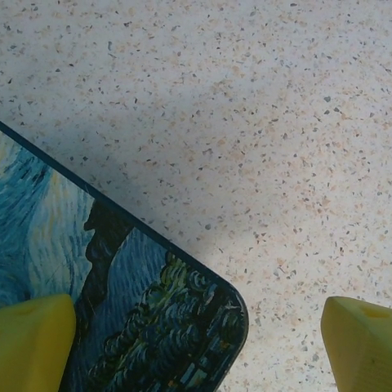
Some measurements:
Prompt: Can you tell me how I should move the hand, sideways, vertically and forward or back, to get to the rectangular tin located at (15, 230)?
Response: 2 inches left / 1 inch up / 1 inch forward.

